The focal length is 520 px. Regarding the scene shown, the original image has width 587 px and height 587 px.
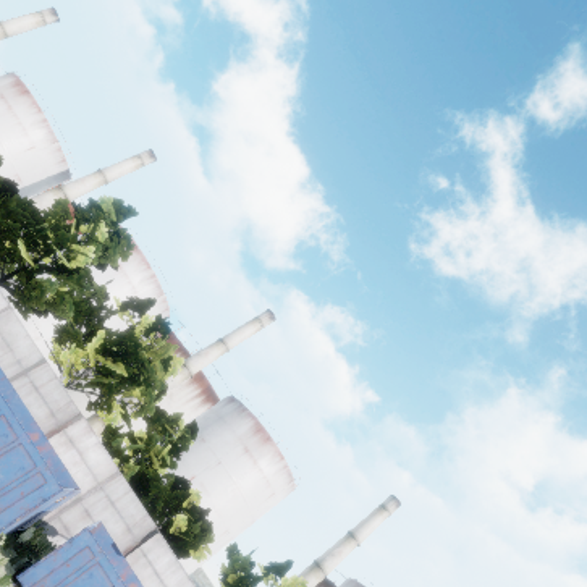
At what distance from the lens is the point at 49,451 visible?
18.5 m

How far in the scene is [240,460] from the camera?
5114 centimetres

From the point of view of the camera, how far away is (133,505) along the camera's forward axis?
21.0 meters

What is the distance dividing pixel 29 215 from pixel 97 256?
3.63m

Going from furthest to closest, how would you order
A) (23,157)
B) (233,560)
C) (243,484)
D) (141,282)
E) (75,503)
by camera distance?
1. (23,157)
2. (141,282)
3. (243,484)
4. (233,560)
5. (75,503)

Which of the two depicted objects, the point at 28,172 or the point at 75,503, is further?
the point at 28,172

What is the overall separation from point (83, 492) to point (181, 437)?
933 centimetres

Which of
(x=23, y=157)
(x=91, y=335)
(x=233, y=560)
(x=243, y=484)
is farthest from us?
(x=23, y=157)

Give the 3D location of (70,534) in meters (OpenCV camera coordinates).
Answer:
(-9.05, 9.77, 19.96)

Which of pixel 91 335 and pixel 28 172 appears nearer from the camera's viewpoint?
pixel 91 335

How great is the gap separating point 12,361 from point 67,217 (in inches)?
357

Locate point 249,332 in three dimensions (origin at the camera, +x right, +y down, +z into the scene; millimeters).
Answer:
(-4927, 4495, 56370)

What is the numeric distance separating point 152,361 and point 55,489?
12635mm

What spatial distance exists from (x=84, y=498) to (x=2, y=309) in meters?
8.96

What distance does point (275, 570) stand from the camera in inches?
985

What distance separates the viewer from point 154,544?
20.4 m

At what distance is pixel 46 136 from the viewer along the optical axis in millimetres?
60602

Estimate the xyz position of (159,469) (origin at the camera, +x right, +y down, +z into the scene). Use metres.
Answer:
(-7.80, 10.24, 28.88)

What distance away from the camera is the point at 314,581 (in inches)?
1975

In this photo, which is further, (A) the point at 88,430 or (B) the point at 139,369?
(B) the point at 139,369

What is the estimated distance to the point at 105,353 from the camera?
24.1m

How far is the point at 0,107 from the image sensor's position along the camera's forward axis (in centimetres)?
5843

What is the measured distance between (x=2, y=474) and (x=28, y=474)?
68 cm
